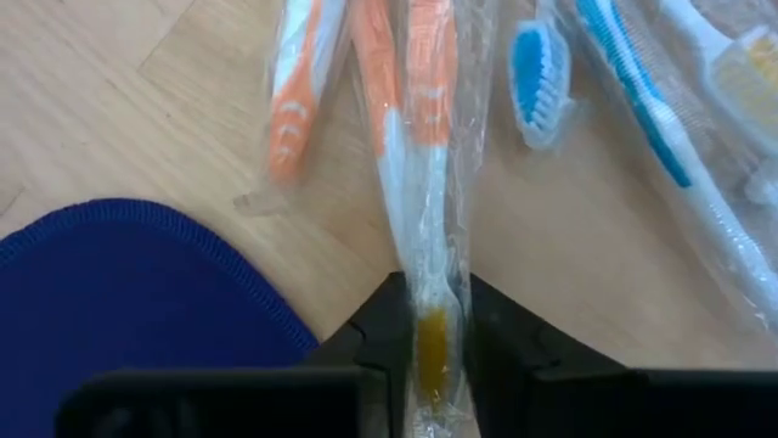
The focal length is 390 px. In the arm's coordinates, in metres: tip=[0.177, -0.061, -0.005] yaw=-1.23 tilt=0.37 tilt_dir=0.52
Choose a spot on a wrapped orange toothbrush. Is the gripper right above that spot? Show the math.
Wrapped orange toothbrush: pixel (422, 189)
Going straight down, the gripper lands at: (428, 287)
Gap right in the image: about -0.002 m
Gap up in the image: about 0.026 m
Image right, in the arm's axes = (cos(yaw), sin(yaw)) = (cos(-1.23), sin(-1.23)) = (0.334, -0.942)
Image up, in the arm's axes = (-sin(yaw), cos(yaw)) = (0.942, 0.334)
Move = gap right * image right + gap up * image up = -0.002 * (0.334, -0.942) + 0.026 * (0.942, 0.334) = (0.024, 0.011) m
Target = tip + move = (0.177, -0.061) + (0.024, 0.011) = (0.201, -0.050) m
Length of the move = sqrt(0.024^2 + 0.011^2) = 0.026 m
Lined up (within 0.02 m)? 0.026 >= 0.02, so no
